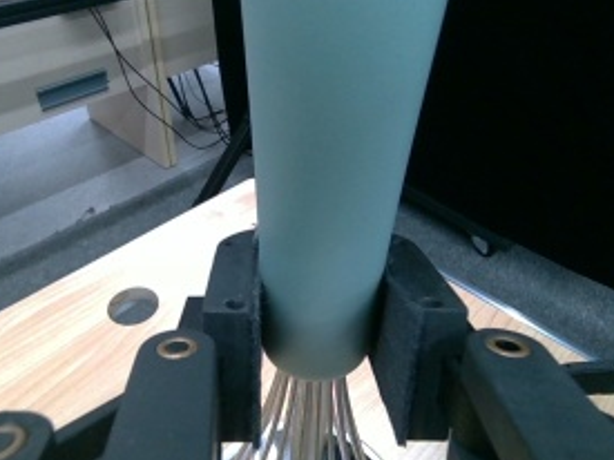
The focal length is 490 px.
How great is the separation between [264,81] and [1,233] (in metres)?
1.593

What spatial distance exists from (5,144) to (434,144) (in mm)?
1552

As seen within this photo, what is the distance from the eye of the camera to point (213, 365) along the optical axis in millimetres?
66

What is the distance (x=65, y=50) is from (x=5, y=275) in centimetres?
63.3

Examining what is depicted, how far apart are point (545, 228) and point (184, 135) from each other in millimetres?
1241

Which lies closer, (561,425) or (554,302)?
(561,425)

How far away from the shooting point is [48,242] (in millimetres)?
1351

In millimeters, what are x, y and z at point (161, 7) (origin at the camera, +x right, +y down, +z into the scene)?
(-424, -646, 1389)

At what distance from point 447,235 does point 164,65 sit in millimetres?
1013

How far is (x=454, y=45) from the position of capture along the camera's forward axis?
1.166 metres

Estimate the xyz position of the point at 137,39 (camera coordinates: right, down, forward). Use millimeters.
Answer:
(-495, -556, 1381)

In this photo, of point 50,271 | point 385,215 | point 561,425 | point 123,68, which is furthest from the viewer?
point 123,68

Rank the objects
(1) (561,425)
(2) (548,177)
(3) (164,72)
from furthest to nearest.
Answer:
1. (3) (164,72)
2. (2) (548,177)
3. (1) (561,425)

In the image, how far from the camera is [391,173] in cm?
7.6

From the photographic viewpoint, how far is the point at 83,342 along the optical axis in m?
0.419

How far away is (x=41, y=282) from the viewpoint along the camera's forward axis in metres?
1.238

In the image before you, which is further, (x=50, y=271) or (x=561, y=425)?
(x=50, y=271)

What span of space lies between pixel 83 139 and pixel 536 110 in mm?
1525

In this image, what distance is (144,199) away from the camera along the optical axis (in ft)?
5.003

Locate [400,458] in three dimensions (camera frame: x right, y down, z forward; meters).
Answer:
(0.069, 0.170, 0.361)

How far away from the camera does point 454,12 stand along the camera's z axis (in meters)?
1.129

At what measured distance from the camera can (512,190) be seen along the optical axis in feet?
4.118
